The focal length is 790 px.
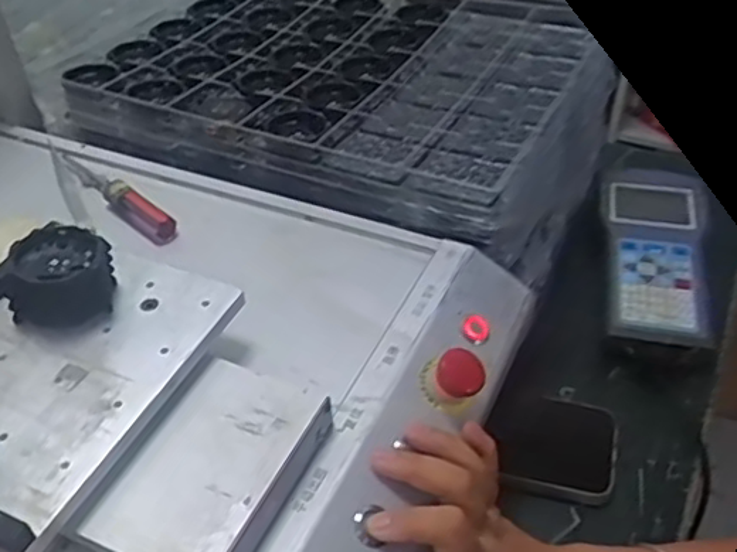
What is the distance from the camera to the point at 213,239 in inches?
21.80

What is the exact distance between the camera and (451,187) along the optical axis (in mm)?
536

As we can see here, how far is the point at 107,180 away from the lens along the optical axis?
60.0 centimetres

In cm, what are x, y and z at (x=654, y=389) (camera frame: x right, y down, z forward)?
(22.1, 8.8, 60.9)

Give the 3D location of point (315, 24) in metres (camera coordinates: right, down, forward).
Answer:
(-0.048, -0.225, 0.705)

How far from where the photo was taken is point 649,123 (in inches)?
56.94

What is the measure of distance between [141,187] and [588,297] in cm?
40.3

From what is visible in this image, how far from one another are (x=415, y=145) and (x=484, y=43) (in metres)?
0.153

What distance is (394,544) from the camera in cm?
39.9

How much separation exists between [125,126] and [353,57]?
19.7cm

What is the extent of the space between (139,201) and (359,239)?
165 mm

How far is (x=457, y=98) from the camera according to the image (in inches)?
23.96

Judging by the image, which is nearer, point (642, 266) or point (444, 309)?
point (444, 309)

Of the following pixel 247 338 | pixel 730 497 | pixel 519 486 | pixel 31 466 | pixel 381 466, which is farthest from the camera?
pixel 730 497

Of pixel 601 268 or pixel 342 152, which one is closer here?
pixel 342 152

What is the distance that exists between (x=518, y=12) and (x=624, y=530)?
43.7 cm

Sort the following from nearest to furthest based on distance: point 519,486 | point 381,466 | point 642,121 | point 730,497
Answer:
1. point 381,466
2. point 519,486
3. point 730,497
4. point 642,121

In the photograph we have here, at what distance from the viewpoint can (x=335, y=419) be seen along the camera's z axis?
1.445 feet

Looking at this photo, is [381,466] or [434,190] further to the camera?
[434,190]

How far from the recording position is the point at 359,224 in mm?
549

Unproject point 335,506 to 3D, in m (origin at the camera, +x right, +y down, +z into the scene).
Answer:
(-0.017, 0.117, 0.401)

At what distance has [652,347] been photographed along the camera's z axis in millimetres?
627

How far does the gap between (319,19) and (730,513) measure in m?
1.030
